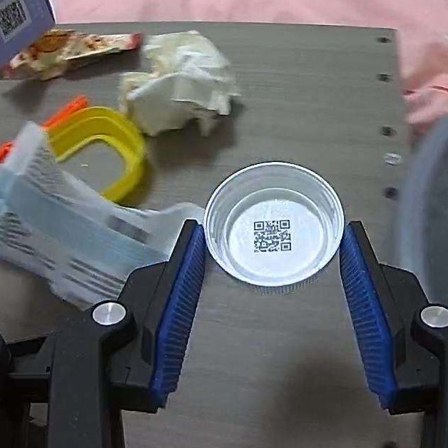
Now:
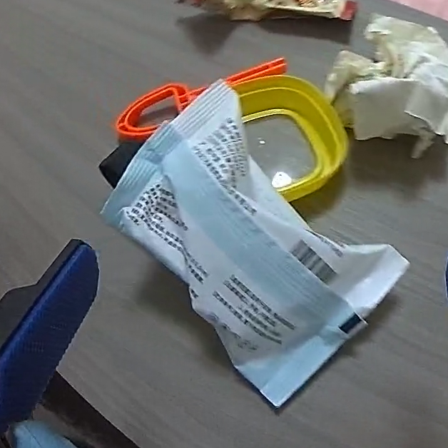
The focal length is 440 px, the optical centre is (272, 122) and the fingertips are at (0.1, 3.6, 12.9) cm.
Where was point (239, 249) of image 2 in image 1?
[68, 235]
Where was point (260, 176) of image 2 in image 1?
[76, 183]
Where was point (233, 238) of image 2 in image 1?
[62, 228]
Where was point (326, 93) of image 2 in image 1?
[120, 110]
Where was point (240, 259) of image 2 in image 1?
[72, 242]
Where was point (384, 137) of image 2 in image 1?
[173, 128]
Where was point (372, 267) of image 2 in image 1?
[177, 223]
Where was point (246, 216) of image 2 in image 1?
[66, 209]
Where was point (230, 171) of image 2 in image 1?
[48, 182]
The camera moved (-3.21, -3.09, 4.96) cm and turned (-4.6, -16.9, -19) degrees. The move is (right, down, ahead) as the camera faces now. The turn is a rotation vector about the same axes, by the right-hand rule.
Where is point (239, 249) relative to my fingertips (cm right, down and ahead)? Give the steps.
Same point in image 1: (68, 235)
Lens distortion: noticeable, but triangulation still works here
With the camera's turn undone = (68, 235) rotated by (4.6, 16.9, 19) degrees = (193, 145)
Disparity in y = 145 − 249 = -104 px
Pixels from centre = 145 − 122 = 23 px
Depth = (focal length × move down − pixels from centre × move ahead) / disparity = (440 × (-3.09) − 23 × 4.96) / (-104) = (-1359.6 − 114.08) / (-104) = -1473.68 / (-104) = 14.2 cm
Right of the camera = (x − centre x) × depth / focal length = (239 − 272) × 14.2 / 440 = -1.1 cm
Down from the camera = (y − centre y) × depth / focal length = (249 − 122) × 14.2 / 440 = 4.1 cm
Offset = (right, down, depth) − fingertips = (-1.1, 4.1, 14.2) − (0.1, 3.6, 12.9) = (-1.2, 0.5, 1.3) cm
Between the fingers? maybe
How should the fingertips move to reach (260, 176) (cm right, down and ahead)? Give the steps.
Same point in image 1: (76, 183)
Lens distortion: noticeable, but triangulation still works here
With the camera's turn undone = (76, 183) rotated by (4.6, 16.9, 19) degrees = (213, 103)
Disparity in y = 103 − 176 = -73 px
Pixels from centre = 103 − 122 = -19 px
Depth = (focal length × move down − pixels from centre × move ahead) / disparity = (440 × (-3.09) − (-19) × 4.96) / (-73) = (-1359.6 − (-94.24)) / (-73) = -1265.36 / (-73) = 17.3 cm
Right of the camera = (x − centre x) × depth / focal length = (260 − 272) × 17.3 / 440 = -0.5 cm
Down from the camera = (y − centre y) × depth / focal length = (176 − 122) × 17.3 / 440 = 2.1 cm
Offset = (right, down, depth) − fingertips = (-0.5, 2.1, 17.3) − (0.1, 3.6, 12.9) = (-0.6, -1.5, 4.4) cm
Between the fingers? no
